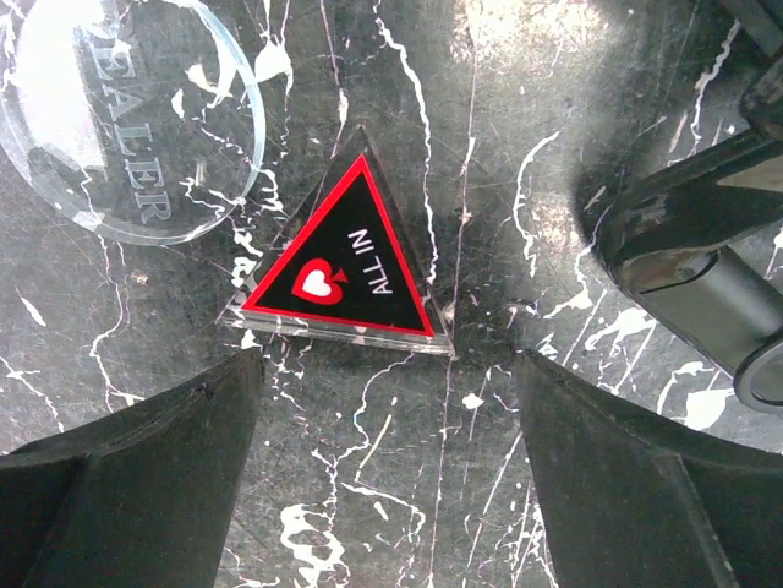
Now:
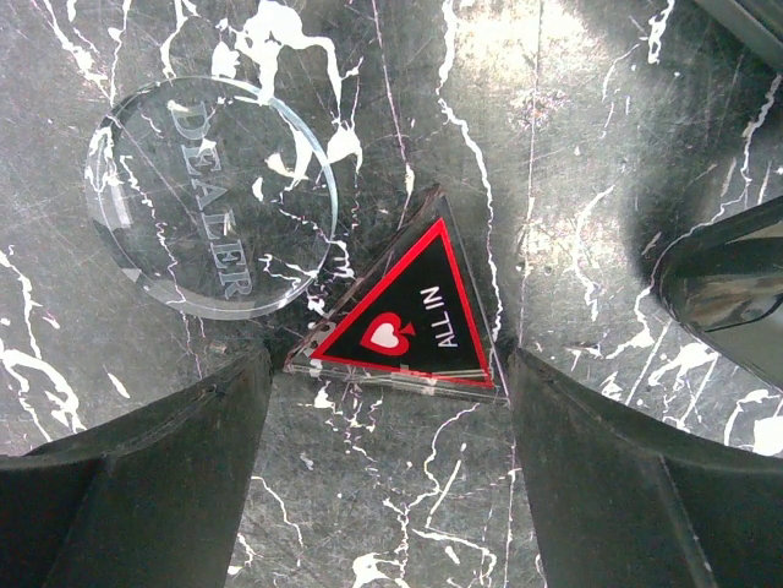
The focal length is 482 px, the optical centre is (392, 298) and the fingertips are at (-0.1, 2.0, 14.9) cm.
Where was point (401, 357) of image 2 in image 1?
[335, 306]
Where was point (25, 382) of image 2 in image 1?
out of view
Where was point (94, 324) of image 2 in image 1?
[5, 242]
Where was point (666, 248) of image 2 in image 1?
[609, 204]
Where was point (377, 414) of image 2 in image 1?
[306, 361]
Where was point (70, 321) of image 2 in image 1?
out of view
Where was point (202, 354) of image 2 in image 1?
[122, 284]
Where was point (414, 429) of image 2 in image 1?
[343, 379]
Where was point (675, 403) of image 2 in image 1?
[611, 370]
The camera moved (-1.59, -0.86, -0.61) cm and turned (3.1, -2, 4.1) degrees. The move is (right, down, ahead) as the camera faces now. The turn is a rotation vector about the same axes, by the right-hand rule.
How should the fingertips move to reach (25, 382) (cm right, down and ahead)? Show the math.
Match in image 1: out of view, so can't triangulate
Depth: about 15.7 cm
Right of the camera: about -12.2 cm
Down from the camera: about 2.8 cm
From the fingertips = (right, down, depth) - fingertips = (-12.2, 2.8, 15.7) - (-0.1, 2.0, 14.9) = (-12.1, 0.8, 0.8) cm
Between the fingers? no
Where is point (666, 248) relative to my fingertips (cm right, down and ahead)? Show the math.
Match in image 1: (609, 204)
Lens distortion: small
With the camera's turn undone = (609, 204) rotated by (-3.1, 2, -4.1) degrees = (621, 214)
Shift in x = 621 - 666 = -45 px
Pixels from centre = 621 - 392 = 229 px
Depth = (focal length * move right - pixels from centre * move ahead) / shift = (482 * (-1.59) - 229 * (-0.61)) / (-45) = (-766.38 - (-139.69)) / (-45) = -626.69 / (-45) = 13.9 cm
Right of the camera = (x - centre x) * depth / focal length = (666 - 392) * 13.9 / 482 = 7.9 cm
Down from the camera = (y - centre y) * depth / focal length = (248 - 298) * 13.9 / 482 = -1.4 cm
From the fingertips = (right, down, depth) - fingertips = (7.9, -1.4, 13.9) - (-0.1, 2.0, 14.9) = (8.0, -3.4, -1.0) cm
Between the fingers? no
